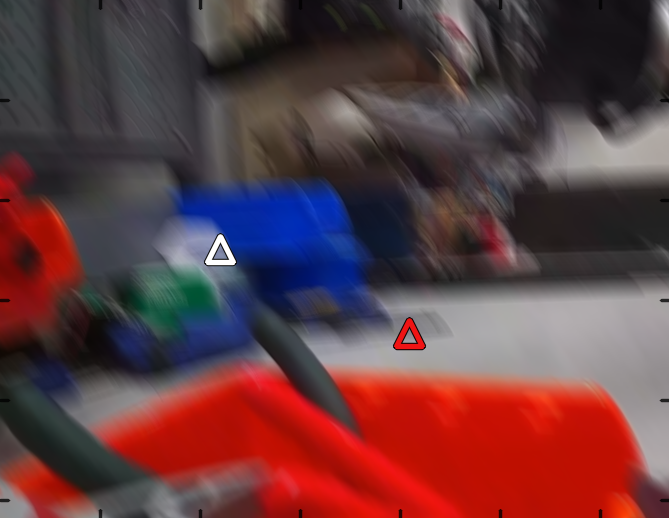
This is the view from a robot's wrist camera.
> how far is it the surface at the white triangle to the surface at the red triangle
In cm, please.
26cm
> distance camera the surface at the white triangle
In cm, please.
70cm
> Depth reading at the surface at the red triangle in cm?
57cm
